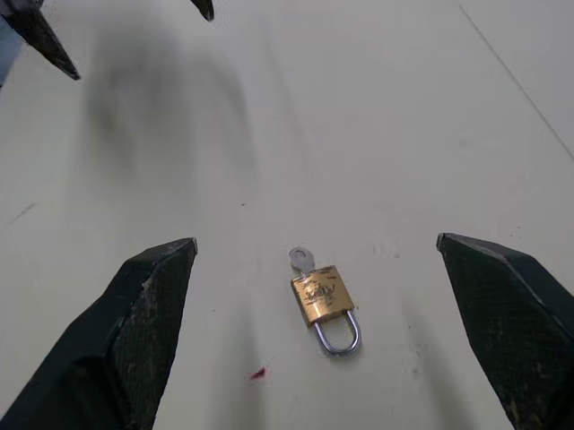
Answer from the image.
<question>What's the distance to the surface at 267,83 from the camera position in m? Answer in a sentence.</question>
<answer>It's roughly 0.261 meters from the lens.</answer>
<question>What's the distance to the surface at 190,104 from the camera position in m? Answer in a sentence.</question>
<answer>It's roughly 0.246 meters from the lens.</answer>
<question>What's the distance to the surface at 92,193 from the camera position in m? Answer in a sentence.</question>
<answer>It's roughly 0.202 meters from the lens.</answer>
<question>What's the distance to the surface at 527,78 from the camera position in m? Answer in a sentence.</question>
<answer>It's roughly 0.275 meters from the lens.</answer>
